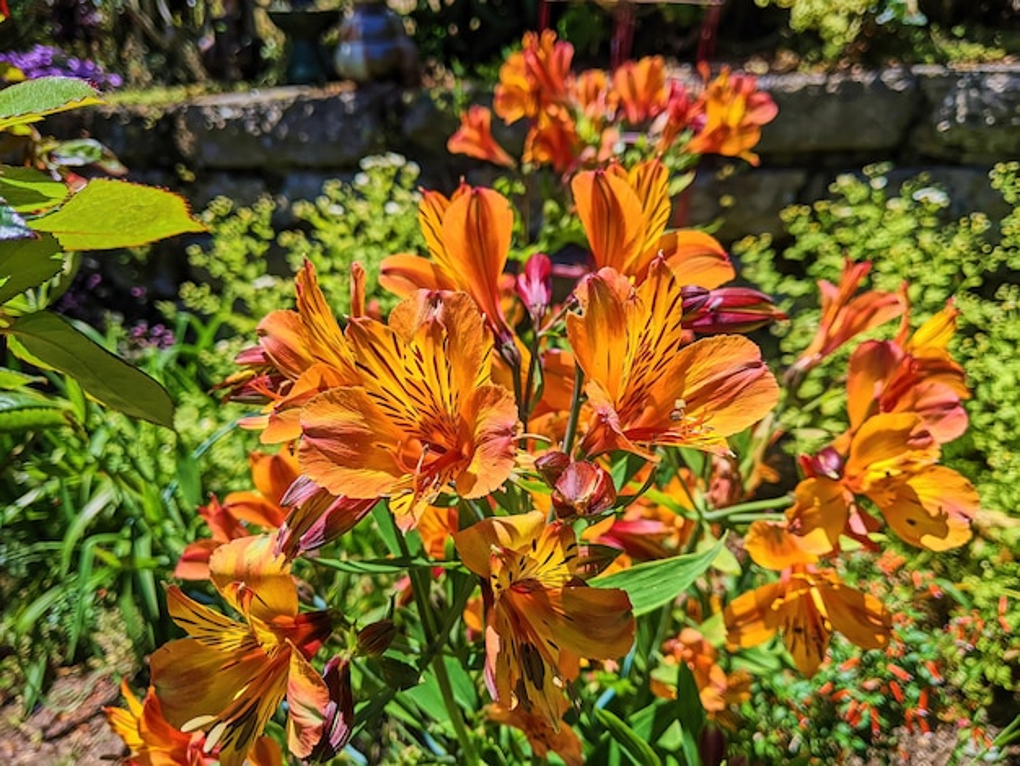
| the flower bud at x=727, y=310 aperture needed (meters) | 0.017 |
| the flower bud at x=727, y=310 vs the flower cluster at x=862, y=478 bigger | flower cluster |
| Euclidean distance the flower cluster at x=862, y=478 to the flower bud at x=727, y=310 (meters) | 0.103 |
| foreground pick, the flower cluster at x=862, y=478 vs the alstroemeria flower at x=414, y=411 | alstroemeria flower |
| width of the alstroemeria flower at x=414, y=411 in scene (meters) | 0.071 |
